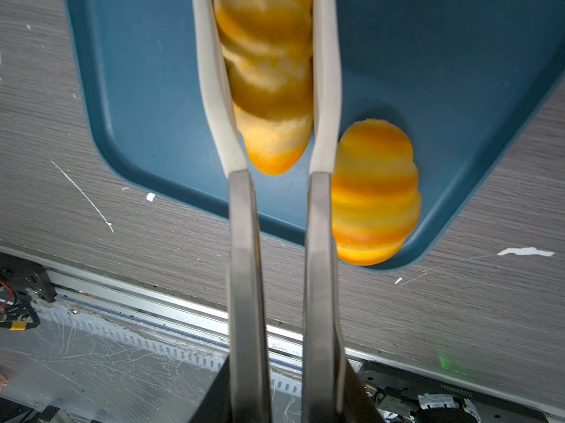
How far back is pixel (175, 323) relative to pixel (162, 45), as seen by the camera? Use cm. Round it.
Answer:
16 cm
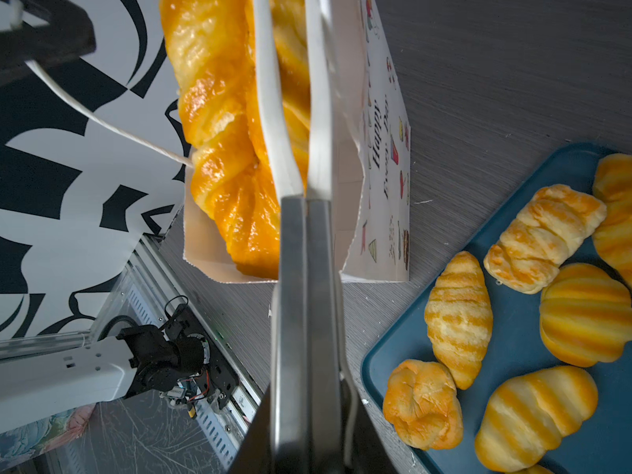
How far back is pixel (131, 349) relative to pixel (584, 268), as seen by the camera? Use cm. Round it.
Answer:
9 cm
